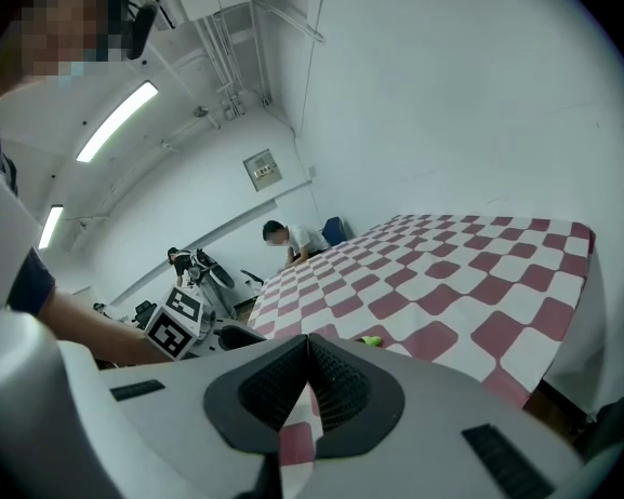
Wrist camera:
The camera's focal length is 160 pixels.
Is the distance from the camera to pixel (x=278, y=243) smaller than the distance from the camera to pixel (x=374, y=183)? Return JSON.
=> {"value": false}
Quick one: depth of pixel (x=319, y=327)? Measure in feet. Return JSON.
=> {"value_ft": 1.3}
How far is pixel (x=249, y=243) from me, looking through this camera? Measure in feet. Return JSON.
=> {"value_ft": 8.9}
Is the distance from the camera to pixel (x=317, y=227) greater than the distance to pixel (x=353, y=189)? Return JSON.
=> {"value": true}
Give me the range from the camera to pixel (x=178, y=174). Measure in feet. Return JSON.
=> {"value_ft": 7.4}
Between pixel (x=374, y=183) and pixel (x=278, y=243), how far is it? Measure in feet. Return JSON.
=> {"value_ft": 4.0}
